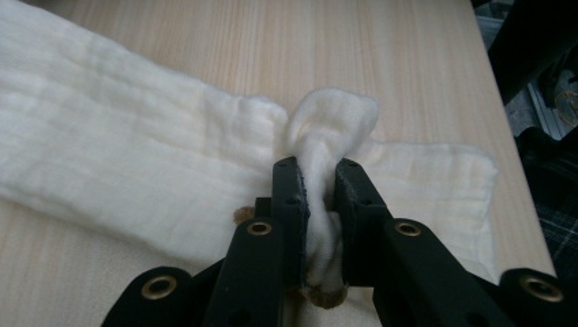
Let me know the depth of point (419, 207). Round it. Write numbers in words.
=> four inches
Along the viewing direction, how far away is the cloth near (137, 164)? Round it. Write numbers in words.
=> four inches
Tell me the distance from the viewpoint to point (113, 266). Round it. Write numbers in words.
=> four inches
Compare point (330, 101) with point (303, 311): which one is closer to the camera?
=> point (303, 311)
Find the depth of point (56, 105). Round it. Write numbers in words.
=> four inches
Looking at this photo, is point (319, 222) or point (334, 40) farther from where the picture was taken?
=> point (334, 40)
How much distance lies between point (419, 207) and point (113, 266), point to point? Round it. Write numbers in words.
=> four inches
